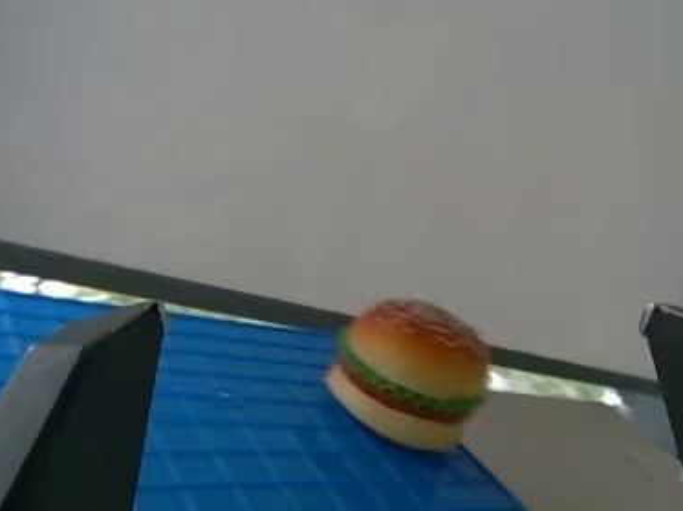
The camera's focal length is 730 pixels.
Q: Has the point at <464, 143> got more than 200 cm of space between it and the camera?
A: No
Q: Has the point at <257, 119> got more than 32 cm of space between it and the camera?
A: Yes
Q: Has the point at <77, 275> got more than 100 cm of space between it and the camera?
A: No
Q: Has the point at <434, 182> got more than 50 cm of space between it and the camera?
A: Yes
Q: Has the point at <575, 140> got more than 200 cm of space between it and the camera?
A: No
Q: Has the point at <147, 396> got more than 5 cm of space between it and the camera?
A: Yes
